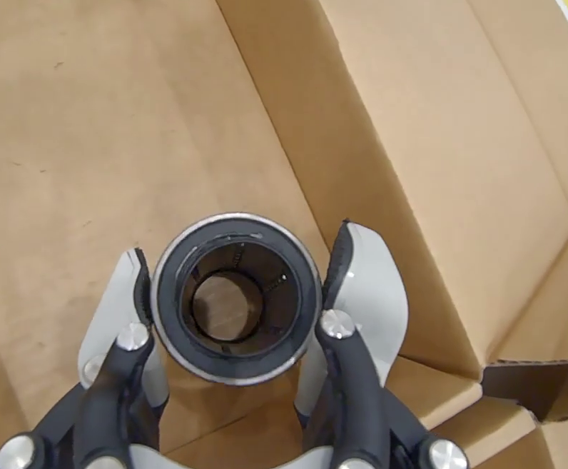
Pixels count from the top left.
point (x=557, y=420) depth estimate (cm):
13
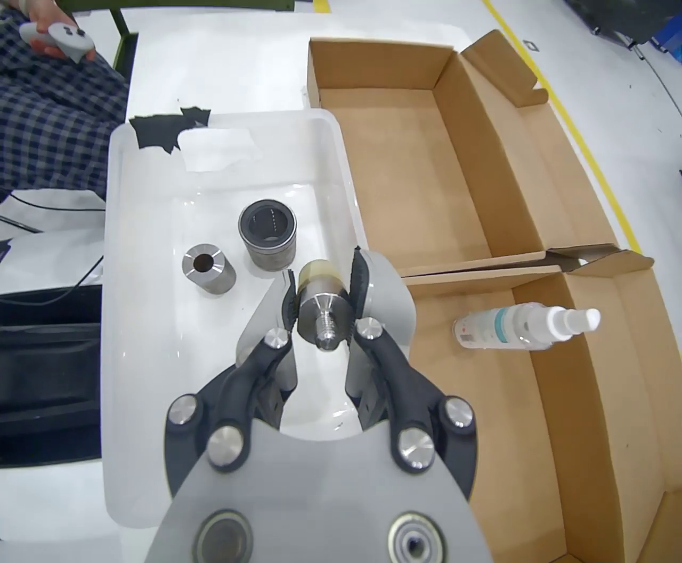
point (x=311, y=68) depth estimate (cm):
31
